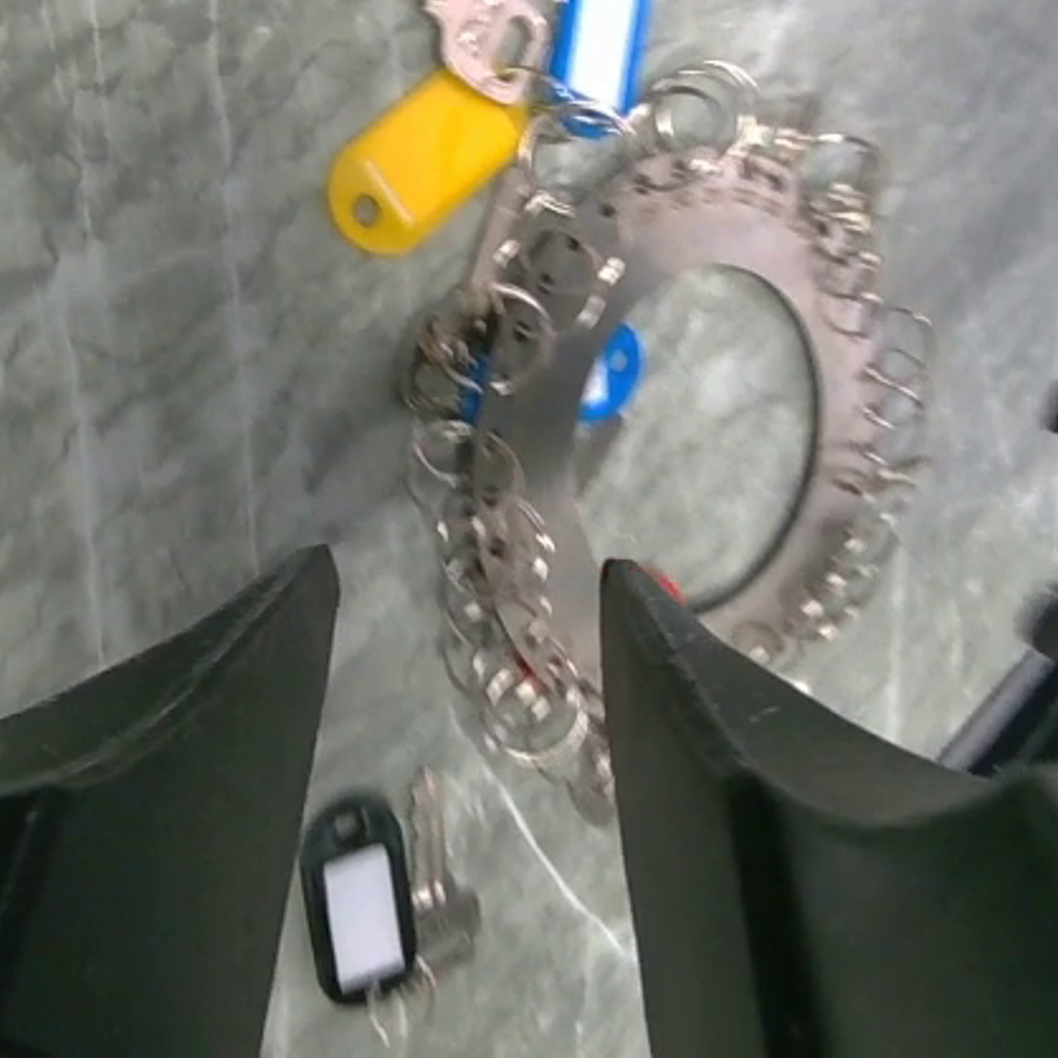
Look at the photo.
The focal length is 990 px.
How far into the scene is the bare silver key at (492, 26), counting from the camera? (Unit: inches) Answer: 7.6 in
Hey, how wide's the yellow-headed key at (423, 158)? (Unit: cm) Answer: 2.2 cm
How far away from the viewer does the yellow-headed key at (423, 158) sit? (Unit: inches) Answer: 7.4 in
